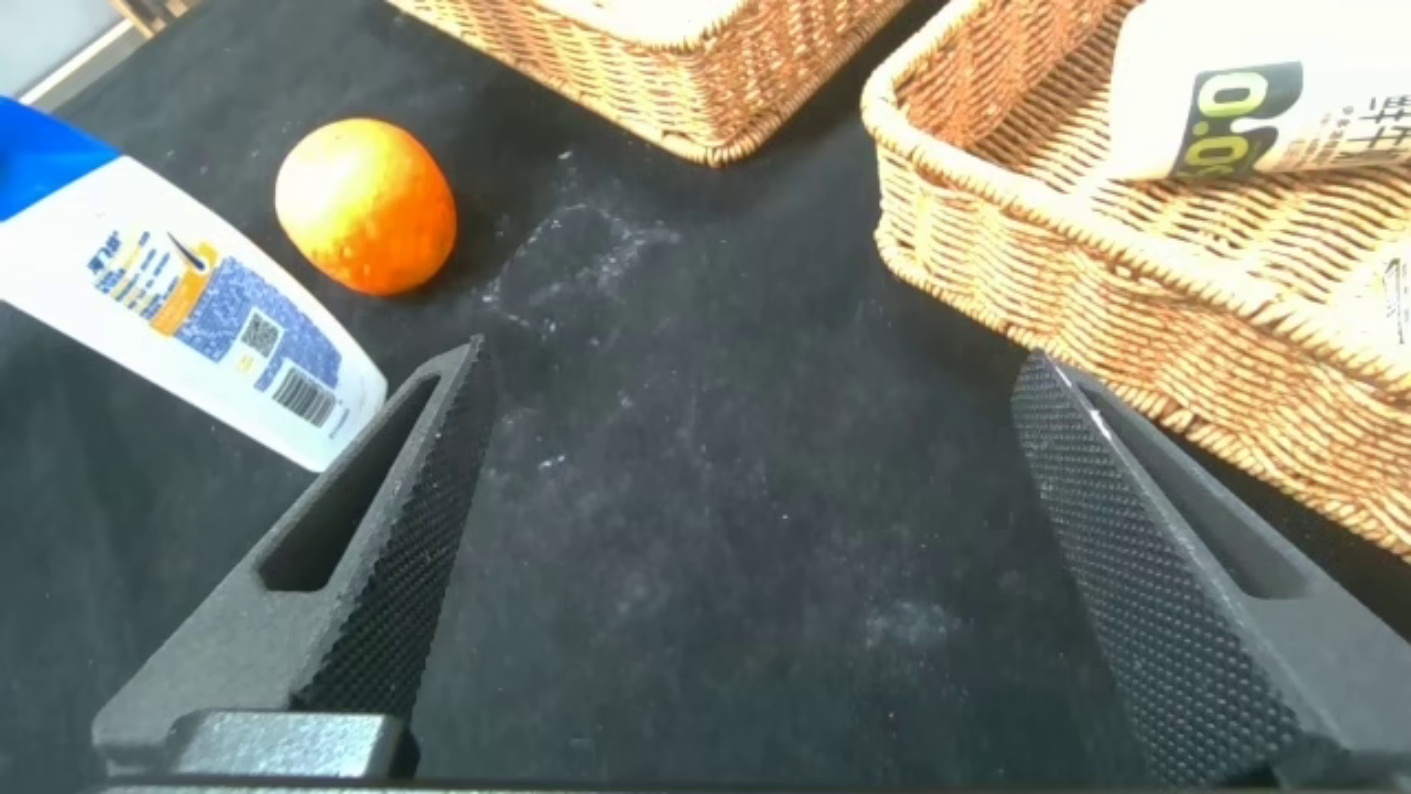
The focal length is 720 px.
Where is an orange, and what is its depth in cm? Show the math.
Pixel: (364, 206)
Edge pixels: (313, 262), (425, 150)
Size in pixels = sqrt((425 - 313)**2 + (262 - 150)**2) = 158 px
Physical size ~ 7.0 cm
Depth = focal length * physical size / size in pixels = 720 * 7.0 / 158 = 31.9 cm
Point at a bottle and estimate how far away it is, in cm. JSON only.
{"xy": [128, 267], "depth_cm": 21.8}
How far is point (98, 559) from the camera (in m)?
0.317
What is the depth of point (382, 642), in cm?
8.3
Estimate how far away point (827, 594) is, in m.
0.223
